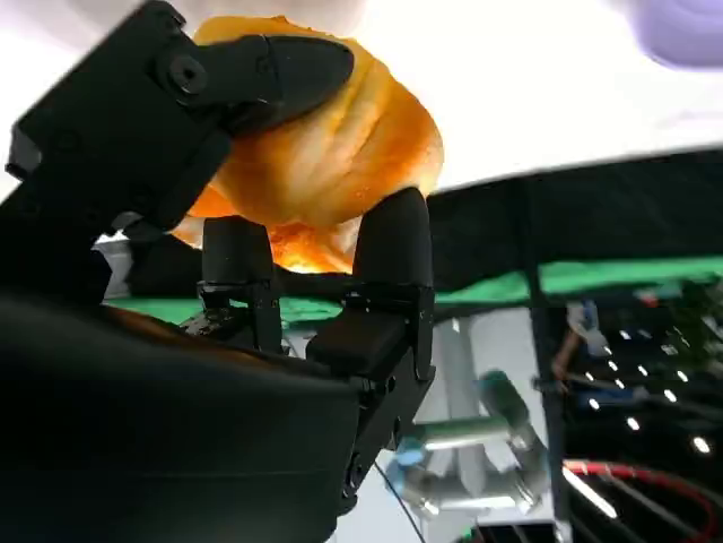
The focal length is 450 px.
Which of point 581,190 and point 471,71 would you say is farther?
point 581,190

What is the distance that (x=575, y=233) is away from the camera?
76.9cm

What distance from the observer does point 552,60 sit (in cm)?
24.4

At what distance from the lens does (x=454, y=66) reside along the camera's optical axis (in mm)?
239

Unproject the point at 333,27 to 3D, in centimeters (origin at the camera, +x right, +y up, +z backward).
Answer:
(-1.3, 11.1, -19.7)

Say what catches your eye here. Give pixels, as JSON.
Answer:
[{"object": "bread", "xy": [318, 148]}]

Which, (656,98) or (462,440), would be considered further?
(462,440)

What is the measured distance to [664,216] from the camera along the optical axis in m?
0.752

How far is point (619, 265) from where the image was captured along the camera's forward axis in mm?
754

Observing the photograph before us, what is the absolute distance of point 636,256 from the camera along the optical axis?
74.6 cm

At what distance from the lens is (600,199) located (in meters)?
0.775

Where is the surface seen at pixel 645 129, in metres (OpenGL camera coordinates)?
(0.232, 0.120, -0.358)

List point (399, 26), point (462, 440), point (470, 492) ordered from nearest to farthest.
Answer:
point (399, 26) → point (462, 440) → point (470, 492)

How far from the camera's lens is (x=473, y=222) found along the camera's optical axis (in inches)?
31.70

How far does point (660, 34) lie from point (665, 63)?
0.015 meters

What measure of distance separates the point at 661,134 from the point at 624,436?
188.08 inches

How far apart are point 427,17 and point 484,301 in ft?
2.466

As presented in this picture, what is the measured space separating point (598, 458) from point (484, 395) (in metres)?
3.848
